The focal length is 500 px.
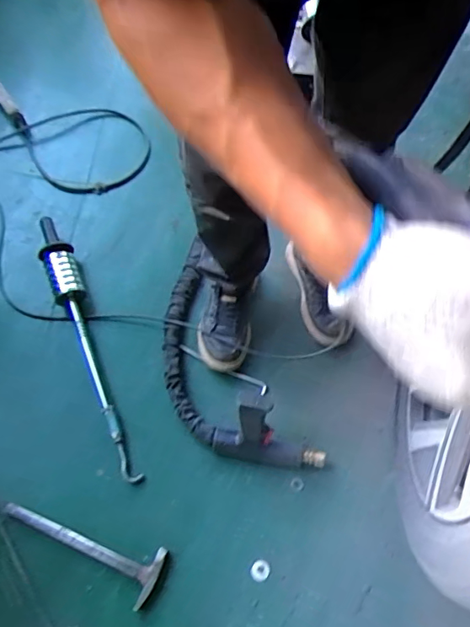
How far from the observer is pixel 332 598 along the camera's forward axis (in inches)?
33.55

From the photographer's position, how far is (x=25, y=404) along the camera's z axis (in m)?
1.107

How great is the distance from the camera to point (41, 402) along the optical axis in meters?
1.155

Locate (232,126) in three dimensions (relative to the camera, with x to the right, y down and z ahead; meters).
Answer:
(-0.002, -0.101, 0.272)

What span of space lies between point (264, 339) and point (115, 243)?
1.398 feet

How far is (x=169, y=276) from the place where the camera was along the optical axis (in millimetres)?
1213

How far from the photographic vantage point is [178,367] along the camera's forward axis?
39.25 inches

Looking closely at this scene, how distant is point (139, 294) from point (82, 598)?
2.006 feet

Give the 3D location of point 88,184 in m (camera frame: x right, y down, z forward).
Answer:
(-0.344, -0.302, 1.176)

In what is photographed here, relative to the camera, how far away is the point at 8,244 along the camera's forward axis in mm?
1063

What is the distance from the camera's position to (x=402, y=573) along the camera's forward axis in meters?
0.871

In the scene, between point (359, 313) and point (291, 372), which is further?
point (291, 372)

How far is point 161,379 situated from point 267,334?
241 millimetres

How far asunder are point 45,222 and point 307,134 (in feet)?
3.151

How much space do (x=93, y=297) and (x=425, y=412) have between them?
707mm

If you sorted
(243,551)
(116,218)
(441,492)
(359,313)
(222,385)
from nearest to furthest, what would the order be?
(359,313) → (441,492) → (243,551) → (222,385) → (116,218)

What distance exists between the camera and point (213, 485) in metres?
0.937

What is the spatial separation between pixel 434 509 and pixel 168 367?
53.5 centimetres

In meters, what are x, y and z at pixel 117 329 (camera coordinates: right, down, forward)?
(-0.252, 0.033, 1.074)

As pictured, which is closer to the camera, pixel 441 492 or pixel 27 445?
pixel 441 492

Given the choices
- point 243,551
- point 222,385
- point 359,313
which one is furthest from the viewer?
point 222,385

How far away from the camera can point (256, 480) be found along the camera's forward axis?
951 millimetres
